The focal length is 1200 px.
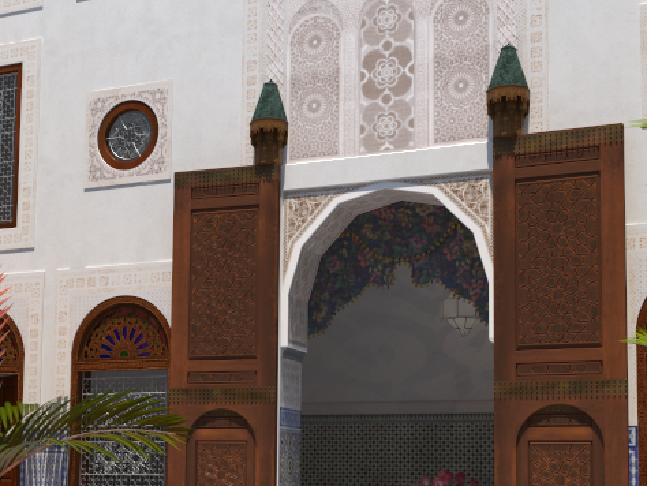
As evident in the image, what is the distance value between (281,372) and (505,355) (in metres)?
1.14

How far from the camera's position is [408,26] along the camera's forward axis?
607 cm

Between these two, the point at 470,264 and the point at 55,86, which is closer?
the point at 470,264

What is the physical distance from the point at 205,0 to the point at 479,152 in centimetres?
179

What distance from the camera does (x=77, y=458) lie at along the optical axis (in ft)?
20.8

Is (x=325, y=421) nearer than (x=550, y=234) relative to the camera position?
No

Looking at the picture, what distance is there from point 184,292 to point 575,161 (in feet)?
6.58

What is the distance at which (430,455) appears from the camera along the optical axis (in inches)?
314

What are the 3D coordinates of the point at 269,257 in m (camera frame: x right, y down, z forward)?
(-0.27, 0.07, 6.03)

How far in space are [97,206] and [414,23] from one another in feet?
6.39

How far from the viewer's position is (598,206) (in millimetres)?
5496

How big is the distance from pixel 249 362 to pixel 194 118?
1385 millimetres

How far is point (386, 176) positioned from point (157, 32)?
5.32ft

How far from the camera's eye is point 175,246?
20.3 ft

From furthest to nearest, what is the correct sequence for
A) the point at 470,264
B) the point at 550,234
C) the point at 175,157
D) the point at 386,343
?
the point at 386,343 > the point at 175,157 > the point at 470,264 > the point at 550,234

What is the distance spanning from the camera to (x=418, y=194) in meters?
5.93

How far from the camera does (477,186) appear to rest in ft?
19.0

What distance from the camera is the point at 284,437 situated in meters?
5.96

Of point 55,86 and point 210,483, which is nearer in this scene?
point 210,483

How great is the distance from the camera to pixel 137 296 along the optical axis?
6.35 meters

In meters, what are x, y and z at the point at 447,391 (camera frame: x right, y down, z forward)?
(0.82, 0.99, 8.02)

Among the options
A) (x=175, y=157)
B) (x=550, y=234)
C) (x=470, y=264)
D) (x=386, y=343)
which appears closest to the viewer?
(x=550, y=234)

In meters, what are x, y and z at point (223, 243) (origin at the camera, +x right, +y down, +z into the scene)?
(-0.51, 0.00, 6.13)
